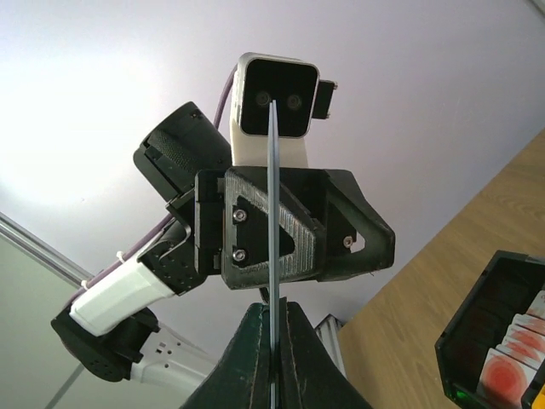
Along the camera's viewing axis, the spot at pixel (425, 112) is 25.3 in out.
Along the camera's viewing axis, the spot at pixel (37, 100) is 25.4 in out.
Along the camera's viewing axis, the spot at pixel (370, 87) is 24.9 in out.
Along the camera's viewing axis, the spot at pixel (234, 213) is 6.7 in out.
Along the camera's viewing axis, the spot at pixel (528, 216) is 19.6 in out.
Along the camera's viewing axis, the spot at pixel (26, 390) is 34.4 in out.
